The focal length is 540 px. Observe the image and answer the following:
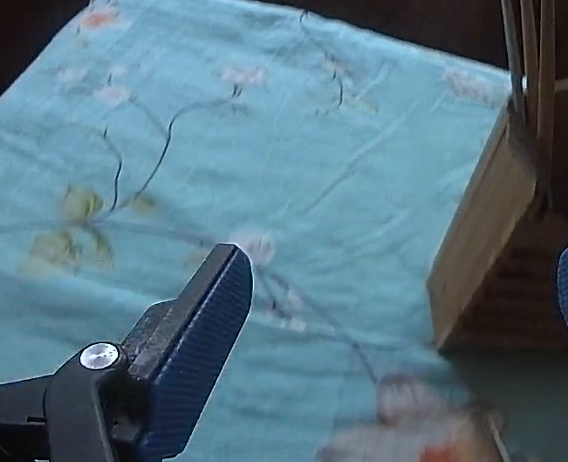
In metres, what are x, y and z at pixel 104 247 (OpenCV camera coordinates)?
(-0.107, 0.014, 0.310)

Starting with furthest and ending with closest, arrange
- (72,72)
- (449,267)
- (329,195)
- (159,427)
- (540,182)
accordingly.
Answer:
(72,72), (329,195), (449,267), (540,182), (159,427)

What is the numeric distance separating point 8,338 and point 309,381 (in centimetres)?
16.0

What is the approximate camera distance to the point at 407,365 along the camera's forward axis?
0.30 meters

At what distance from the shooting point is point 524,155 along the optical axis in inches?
8.83

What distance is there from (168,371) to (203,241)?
0.813 feet

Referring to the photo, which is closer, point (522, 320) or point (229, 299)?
point (229, 299)

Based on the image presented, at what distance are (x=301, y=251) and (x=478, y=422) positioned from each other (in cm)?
14.8

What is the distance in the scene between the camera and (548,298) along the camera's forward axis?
0.26 m

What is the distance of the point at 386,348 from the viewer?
0.990 feet

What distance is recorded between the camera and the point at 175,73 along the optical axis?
441mm

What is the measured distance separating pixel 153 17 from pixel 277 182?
0.24m

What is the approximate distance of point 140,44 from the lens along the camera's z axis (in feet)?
1.50

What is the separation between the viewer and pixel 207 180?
366 mm

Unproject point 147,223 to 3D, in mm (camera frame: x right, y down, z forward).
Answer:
(-86, -2, 330)

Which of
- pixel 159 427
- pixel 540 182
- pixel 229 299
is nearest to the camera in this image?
pixel 159 427

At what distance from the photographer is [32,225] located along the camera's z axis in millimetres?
307

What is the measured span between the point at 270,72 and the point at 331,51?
0.08 metres

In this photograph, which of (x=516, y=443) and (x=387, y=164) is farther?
(x=387, y=164)

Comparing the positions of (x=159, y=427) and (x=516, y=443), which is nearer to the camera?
(x=159, y=427)

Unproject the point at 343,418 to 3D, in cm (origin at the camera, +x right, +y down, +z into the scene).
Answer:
(2.6, 9.8, 26.7)

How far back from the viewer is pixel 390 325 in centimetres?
31.3

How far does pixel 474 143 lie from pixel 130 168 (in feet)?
0.97
